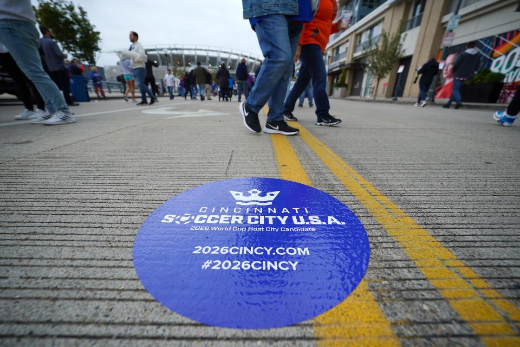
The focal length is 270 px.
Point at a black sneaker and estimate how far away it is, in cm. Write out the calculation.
Location: (279, 128)
Edge pixels: (264, 126), (299, 130)
Apparent size = √((299 - 264)² + (130 - 126)²) = 35 px
True size ≈ 25.7 cm
Distance = focal length · true size / apparent size = 270 · 25.7 / 35 = 198.3 cm
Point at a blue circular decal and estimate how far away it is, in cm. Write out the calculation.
Location: (252, 252)
Edge pixels: (133, 256), (369, 251)
Apparent size = √((369 - 133)² + (256 - 251)²) = 236 px
True size ≈ 69.9 cm
Distance = focal length · true size / apparent size = 270 · 69.9 / 236 = 80.0 cm
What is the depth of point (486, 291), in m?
0.749
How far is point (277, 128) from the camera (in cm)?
201.7
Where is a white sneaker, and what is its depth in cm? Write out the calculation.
Location: (59, 119)
Edge pixels: (41, 122), (73, 117)
Apparent size = √((73 - 41)² + (122 - 117)²) = 32 px
True size ≈ 26.4 cm
Distance = focal length · true size / apparent size = 270 · 26.4 / 32 = 222.8 cm
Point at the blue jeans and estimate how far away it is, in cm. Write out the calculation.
Location: (274, 63)
Edge pixels: (267, 119), (281, 14)
Apparent size = √((281 - 267)² + (119 - 14)²) = 106 px
True size ≈ 67.5 cm
Distance = focal length · true size / apparent size = 270 · 67.5 / 106 = 171.9 cm
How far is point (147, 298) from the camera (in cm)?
72.5
